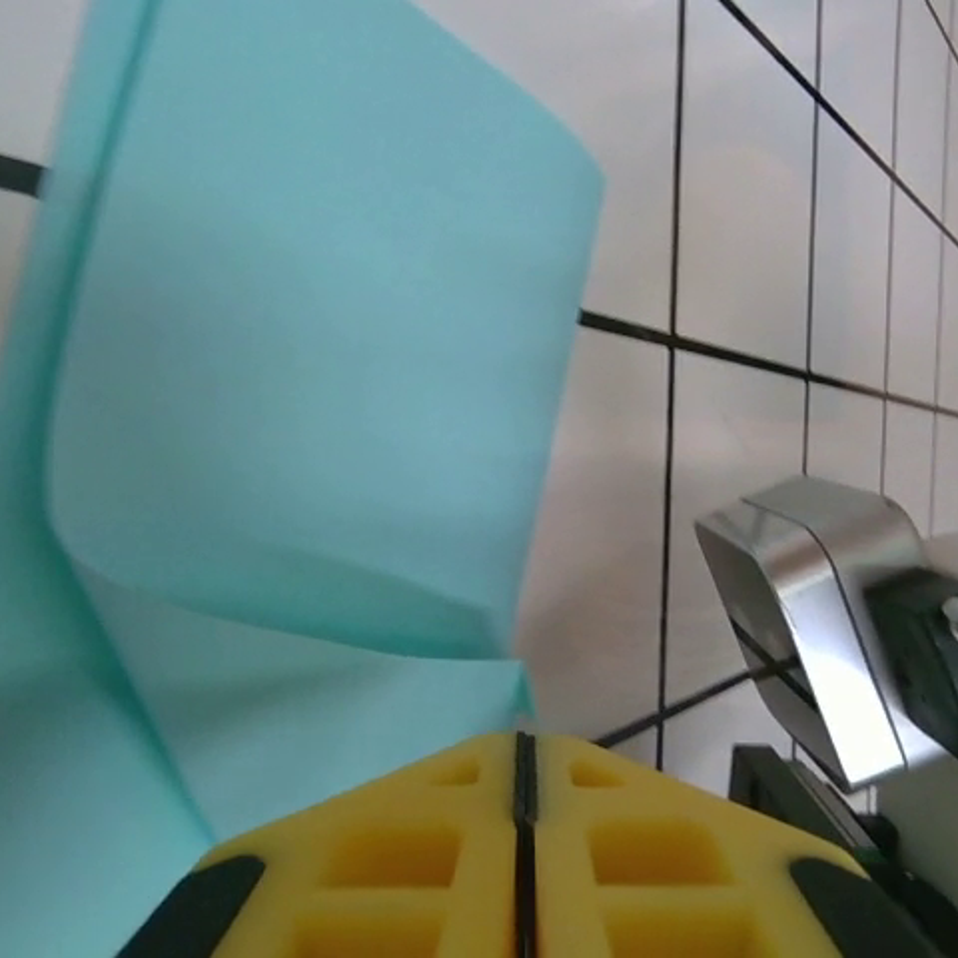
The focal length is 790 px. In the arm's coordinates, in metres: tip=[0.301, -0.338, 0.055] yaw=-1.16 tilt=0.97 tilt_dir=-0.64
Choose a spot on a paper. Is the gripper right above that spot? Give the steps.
Paper: pixel (312, 380)
Where the gripper would land: (293, 697)
Error right in the picture ~ 0.004 m
Error up in the picture ~ 0.049 m
Picture right, in the arm's axes = (cos(yaw), sin(yaw)) = (cos(-1.16), sin(-1.16)) = (0.399, -0.917)
Picture up, in the arm's axes = (-sin(yaw), cos(yaw)) = (0.917, 0.399)
Move = error right * picture right + error up * picture up = 0.004 * (0.399, -0.917) + 0.049 * (0.917, 0.399) = (0.047, 0.016) m
Target = tip + move = (0.301, -0.338) + (0.047, 0.016) = (0.348, -0.322) m
Distance to move = sqrt(0.047**2 + 0.016**2) = 0.050 m
Lined up (within 0.02 m)? 0.050 >= 0.02, so no
